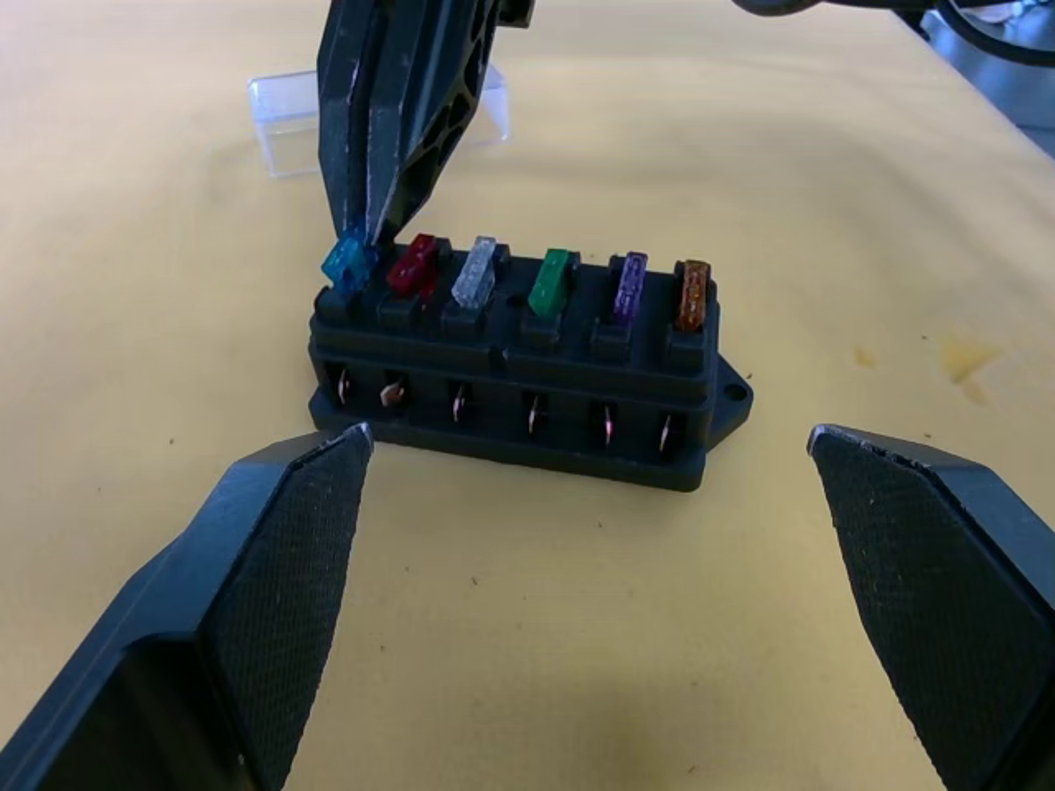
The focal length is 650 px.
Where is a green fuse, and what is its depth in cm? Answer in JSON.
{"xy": [548, 297], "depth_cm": 14.3}
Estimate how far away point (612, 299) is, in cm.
14.9
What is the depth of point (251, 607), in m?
0.063
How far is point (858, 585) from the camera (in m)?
0.089
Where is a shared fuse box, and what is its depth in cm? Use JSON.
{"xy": [485, 353], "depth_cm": 14.2}
